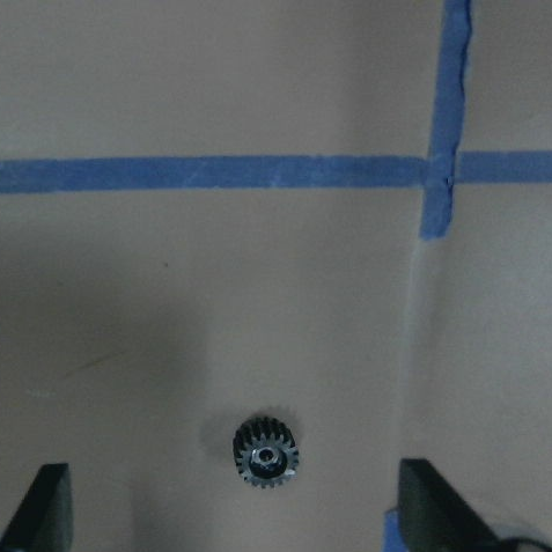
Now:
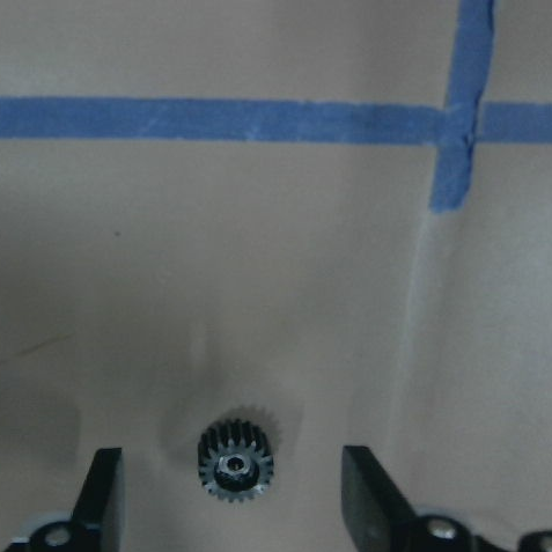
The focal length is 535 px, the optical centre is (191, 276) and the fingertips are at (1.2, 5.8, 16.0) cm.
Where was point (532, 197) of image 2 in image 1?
[504, 225]
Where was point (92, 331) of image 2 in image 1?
[143, 346]
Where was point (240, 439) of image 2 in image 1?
[270, 433]
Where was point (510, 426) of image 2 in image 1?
[496, 417]
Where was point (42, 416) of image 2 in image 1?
[101, 419]
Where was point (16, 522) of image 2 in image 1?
[78, 514]
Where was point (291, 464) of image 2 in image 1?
[312, 453]
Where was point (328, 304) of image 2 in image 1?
[339, 318]
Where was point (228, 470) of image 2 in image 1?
[260, 461]
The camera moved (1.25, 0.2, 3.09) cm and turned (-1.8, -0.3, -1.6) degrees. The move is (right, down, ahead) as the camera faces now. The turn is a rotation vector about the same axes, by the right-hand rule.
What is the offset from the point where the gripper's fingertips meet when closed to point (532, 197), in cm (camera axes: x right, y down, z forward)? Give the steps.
Match in image 1: (504, 225)
Lens distortion: small
With the camera's turn undone = (504, 225) rotated by (1.8, 0.3, 1.6) degrees = (510, 217)
Shift in x = 510 - 532 = -22 px
Pixels from centre = 510 - 191 = 319 px
Depth = (focal length · move right - pixels from centre · move ahead) / shift = (535 · 1.25 - 319 · 3.09) / (-22) = (668.75 - 985.71) / (-22) = -316.96 / (-22) = 14.4 cm
Right of the camera = (x - centre x) · depth / focal length = (532 - 191) · 14.4 / 535 = 9.2 cm
Down from the camera = (y - centre y) · depth / focal length = (197 - 276) · 14.4 / 535 = -2.1 cm
From the fingertips = (right, down, depth) - fingertips = (9.2, -2.1, 14.4) - (1.2, 5.8, 16.0) = (8.0, -7.9, -1.6) cm
Would the fingertips close on that exact spot? no
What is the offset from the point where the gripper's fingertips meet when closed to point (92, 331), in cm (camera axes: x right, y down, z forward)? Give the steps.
Match in image 1: (143, 346)
Lens distortion: small
With the camera's turn undone = (143, 346) rotated by (1.8, 0.3, 1.6) degrees = (144, 328)
Shift in x = 144 - 92 = 52 px
Pixels from centre = 144 - 191 = -47 px
Depth = (focal length · move right - pixels from centre · move ahead) / shift = (535 · 1.25 - (-47) · 3.09) / 52 = (668.75 - (-145.23)) / 52 = 813.98 / 52 = 15.7 cm
Right of the camera = (x - centre x) · depth / focal length = (92 - 191) · 15.7 / 535 = -2.9 cm
Down from the camera = (y - centre y) · depth / focal length = (331 - 276) · 15.7 / 535 = 1.6 cm
From the fingertips = (right, down, depth) - fingertips = (-2.9, 1.6, 15.7) - (1.2, 5.8, 16.0) = (-4.1, -4.2, -0.3) cm
Would the fingertips close on that exact spot? no
